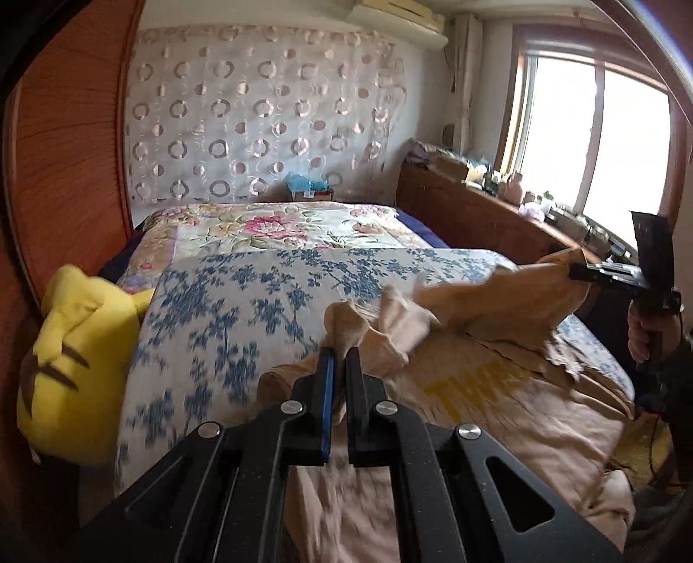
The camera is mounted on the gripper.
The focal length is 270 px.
**Question:** Please determine how far apart the point at 381,150 and the point at 351,192 are. Report lengths in cm.
**Answer:** 45

**Question:** Which has the larger depth value, the point at 136,365 or the point at 483,130?
**Answer:** point at 483,130

**Question:** If I'm looking through this camera, how far away is the point at 351,192? Report lengths in cm.
**Answer:** 211

**Question:** Checking: how far is the point at 318,219 from the point at 254,143? Report lengths in cm.
**Answer:** 93

**Question:** Judge whether the point at 254,143 lies more than 320cm away from the camera. Reply YES or NO.
**Answer:** NO.

**Question:** The point at 519,243 to the point at 136,365, how far? Report lengths in cm.
**Answer:** 169

**Question:** Depth of the point at 318,219 from the viewer? Report lengths in cm.
**Answer:** 126

